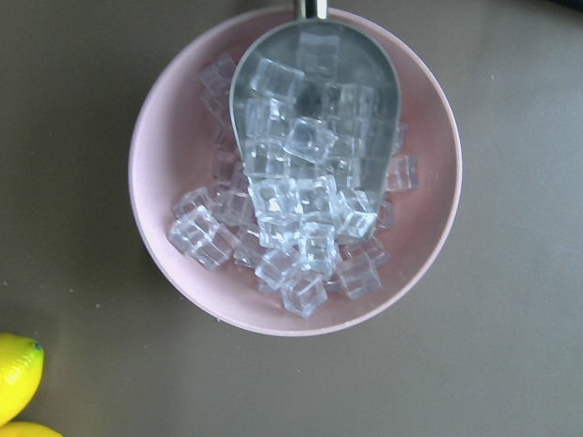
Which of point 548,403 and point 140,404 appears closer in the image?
point 140,404

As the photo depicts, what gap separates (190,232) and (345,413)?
0.728ft

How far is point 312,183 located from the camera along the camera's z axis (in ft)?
0.87

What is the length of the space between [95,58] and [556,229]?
0.41m

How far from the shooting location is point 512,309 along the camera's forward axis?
1.253ft

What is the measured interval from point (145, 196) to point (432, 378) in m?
0.29

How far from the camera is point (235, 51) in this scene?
27.0 centimetres

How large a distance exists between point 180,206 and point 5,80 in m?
0.17

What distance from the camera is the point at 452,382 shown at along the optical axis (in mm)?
385

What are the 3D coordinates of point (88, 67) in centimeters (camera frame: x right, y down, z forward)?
(-15.6, -11.6, 33.0)

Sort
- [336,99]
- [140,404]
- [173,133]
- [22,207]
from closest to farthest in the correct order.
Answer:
[336,99] < [173,133] < [22,207] < [140,404]

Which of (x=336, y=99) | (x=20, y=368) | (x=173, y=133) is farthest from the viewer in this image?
(x=20, y=368)

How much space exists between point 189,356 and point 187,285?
0.413 feet

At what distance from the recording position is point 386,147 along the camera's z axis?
0.871ft

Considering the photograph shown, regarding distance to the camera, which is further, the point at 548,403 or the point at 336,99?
the point at 548,403

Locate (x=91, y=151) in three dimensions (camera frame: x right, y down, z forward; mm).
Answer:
(-157, -53, 337)

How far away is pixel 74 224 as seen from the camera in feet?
1.12

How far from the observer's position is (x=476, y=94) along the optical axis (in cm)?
35.8

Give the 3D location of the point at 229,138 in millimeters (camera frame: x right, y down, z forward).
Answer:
(-46, -60, 316)

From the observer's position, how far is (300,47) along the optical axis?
9.97 inches

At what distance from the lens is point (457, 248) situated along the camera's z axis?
37.1 centimetres

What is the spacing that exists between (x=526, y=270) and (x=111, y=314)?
359 mm

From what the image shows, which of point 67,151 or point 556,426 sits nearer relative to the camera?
point 67,151
